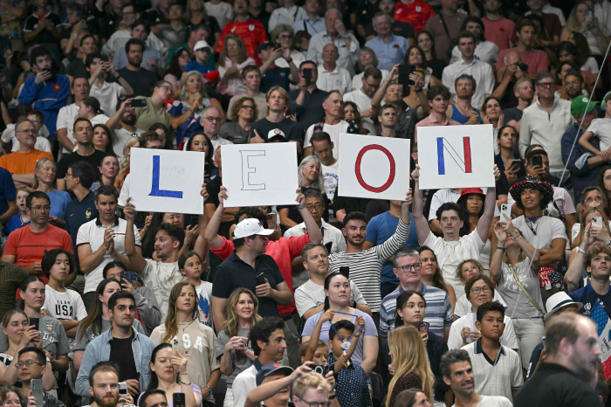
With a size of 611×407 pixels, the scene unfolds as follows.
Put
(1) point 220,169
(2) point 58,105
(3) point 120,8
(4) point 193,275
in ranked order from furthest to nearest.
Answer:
(3) point 120,8 > (2) point 58,105 > (1) point 220,169 > (4) point 193,275

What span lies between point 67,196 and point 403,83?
16.4ft

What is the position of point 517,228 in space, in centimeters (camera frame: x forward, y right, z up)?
(1766, 199, -23)

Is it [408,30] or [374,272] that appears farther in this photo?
[408,30]

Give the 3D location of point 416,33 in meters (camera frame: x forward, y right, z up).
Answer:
(28.42, 1.68, 2.57)

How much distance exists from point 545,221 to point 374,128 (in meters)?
5.70

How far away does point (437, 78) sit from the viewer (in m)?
26.1

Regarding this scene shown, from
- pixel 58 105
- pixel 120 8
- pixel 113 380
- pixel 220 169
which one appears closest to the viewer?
pixel 113 380

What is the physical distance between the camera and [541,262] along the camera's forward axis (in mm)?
17187

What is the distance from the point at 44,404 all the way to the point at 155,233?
4.95 metres

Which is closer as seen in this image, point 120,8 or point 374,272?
point 374,272

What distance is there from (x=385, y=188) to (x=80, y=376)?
431 centimetres

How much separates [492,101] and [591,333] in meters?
15.1

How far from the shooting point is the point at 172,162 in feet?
56.0

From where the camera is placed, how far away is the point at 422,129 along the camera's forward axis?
17.3 metres

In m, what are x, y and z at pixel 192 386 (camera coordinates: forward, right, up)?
(13.23, -0.80, -1.29)

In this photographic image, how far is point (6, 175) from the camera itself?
19.6m

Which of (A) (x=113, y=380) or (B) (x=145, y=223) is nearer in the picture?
(A) (x=113, y=380)

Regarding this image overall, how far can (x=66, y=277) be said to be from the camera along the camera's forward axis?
16.6 m

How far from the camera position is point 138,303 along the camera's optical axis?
50.9 feet

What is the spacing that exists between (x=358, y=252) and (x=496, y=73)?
991cm

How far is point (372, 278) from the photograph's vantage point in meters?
16.3

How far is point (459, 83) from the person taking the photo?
898 inches
